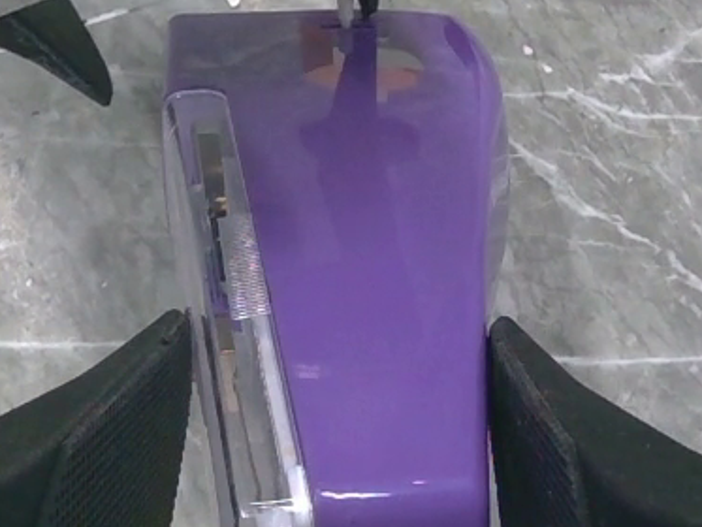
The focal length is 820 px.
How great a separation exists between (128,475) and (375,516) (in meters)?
0.036

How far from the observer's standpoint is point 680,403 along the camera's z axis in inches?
12.15

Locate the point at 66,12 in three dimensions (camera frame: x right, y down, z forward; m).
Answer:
(-0.084, -0.074, 0.240)

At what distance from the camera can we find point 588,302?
31.4 cm

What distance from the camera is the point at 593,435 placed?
9.1cm

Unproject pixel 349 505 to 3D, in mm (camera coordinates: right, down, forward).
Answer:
(0, 35, 120)

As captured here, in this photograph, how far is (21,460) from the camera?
0.275ft

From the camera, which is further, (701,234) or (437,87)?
(701,234)

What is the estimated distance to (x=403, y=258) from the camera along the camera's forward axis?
0.504ft

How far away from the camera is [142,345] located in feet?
0.419

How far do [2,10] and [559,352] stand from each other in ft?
0.798

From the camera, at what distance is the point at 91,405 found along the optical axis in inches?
4.00

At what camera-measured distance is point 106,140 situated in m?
0.317

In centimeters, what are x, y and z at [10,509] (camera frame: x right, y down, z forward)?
(-3.0, 2.2, 7.4)

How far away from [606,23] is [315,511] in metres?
0.275

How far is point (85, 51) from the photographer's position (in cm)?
24.7

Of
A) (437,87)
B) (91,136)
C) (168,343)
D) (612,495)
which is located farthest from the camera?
(91,136)

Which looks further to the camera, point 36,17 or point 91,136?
point 91,136

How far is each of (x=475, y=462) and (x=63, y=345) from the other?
0.719 feet

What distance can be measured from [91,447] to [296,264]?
0.064m

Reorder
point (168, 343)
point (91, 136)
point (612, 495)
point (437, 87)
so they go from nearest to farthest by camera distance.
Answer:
point (612, 495) → point (168, 343) → point (437, 87) → point (91, 136)

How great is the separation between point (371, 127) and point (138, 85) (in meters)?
0.167
